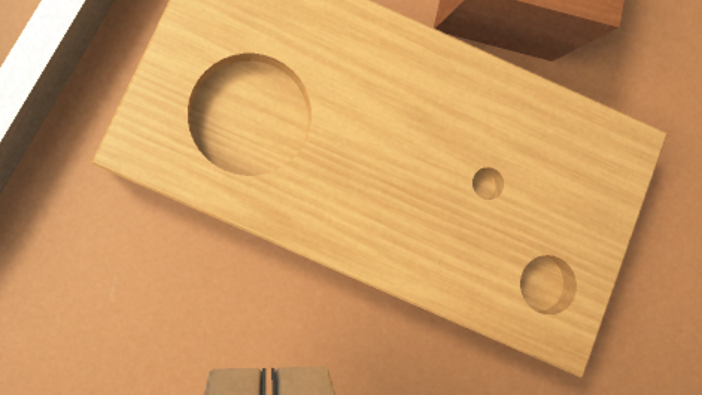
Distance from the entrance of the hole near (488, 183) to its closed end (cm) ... 0.5
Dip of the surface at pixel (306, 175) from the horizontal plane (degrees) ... 0
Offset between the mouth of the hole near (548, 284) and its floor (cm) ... 0.6
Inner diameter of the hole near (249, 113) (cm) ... 2.7
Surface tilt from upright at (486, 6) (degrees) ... 0
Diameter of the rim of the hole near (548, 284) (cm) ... 1.3
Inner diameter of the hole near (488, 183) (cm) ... 0.7
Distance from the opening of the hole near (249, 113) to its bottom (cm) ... 0.7
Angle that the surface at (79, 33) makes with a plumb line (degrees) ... 0
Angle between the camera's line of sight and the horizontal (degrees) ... 80
